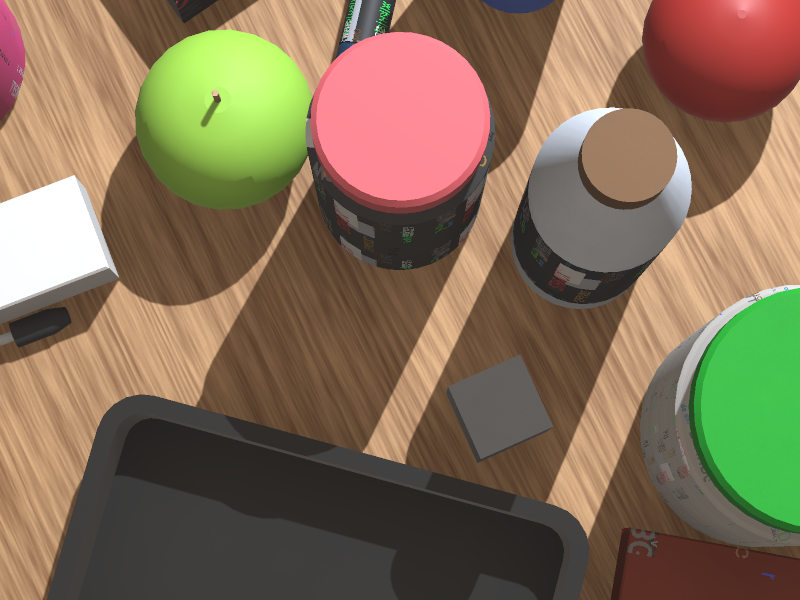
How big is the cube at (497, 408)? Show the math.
Actual size ≈ 3.1 cm
Edge pixels: (460, 425), (536, 391)
Apparent size = √((536 - 460)² + (425 - 391)²) = 83 px
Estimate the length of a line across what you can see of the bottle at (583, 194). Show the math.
Actual size ≈ 5.2 cm
Edge pixels: (537, 156), (656, 255)
Apparent size = √((656 - 537)² + (255 - 156)²) = 155 px
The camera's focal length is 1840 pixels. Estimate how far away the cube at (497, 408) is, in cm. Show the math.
Distance from the camera = focal length · actual size / apparent size = 1840 · 3.1 / 83 = 68.7 cm
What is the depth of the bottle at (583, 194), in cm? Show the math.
Distance from the camera = focal length · actual size / apparent size = 1840 · 5.2 / 155 = 61.7 cm
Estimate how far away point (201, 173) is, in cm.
68.4
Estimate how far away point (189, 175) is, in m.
0.69
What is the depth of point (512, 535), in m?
0.72
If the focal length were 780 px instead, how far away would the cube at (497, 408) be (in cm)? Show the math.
Distance from the camera = focal length · actual size / apparent size = 780 · 3.1 / 83 = 29.1 cm
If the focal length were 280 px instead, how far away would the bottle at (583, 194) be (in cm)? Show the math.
Distance from the camera = focal length · actual size / apparent size = 280 · 5.2 / 155 = 9.4 cm
